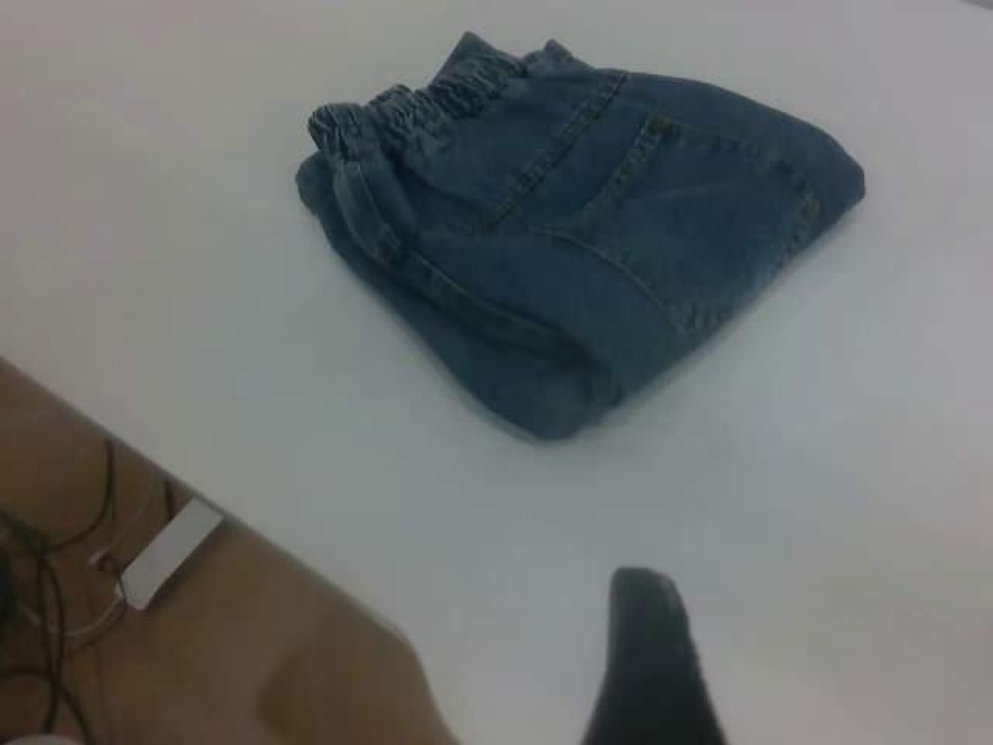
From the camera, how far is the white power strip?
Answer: 149.9 centimetres
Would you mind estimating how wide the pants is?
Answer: 21.9 centimetres
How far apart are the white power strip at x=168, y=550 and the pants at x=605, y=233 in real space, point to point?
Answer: 120.2 centimetres
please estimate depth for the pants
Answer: 49.7 centimetres
